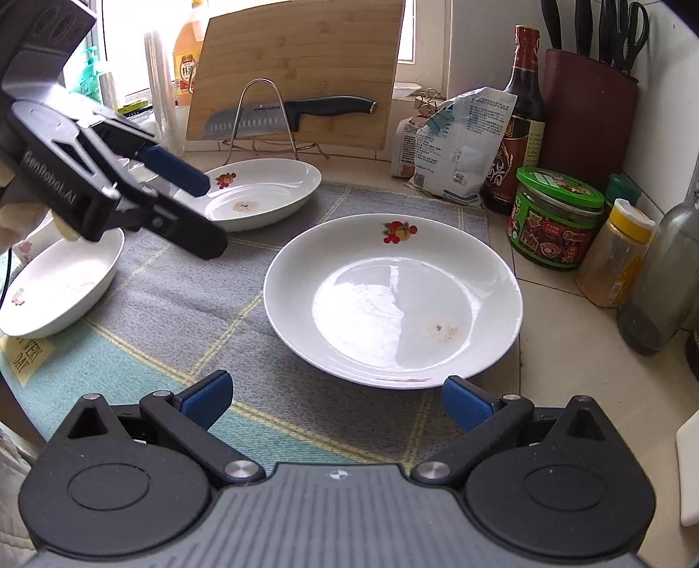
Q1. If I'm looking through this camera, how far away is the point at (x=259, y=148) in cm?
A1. approximately 54.0 centimeters

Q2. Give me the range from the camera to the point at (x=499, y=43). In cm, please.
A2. approximately 30.7 centimeters

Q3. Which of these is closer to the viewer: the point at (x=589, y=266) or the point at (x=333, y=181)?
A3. the point at (x=589, y=266)

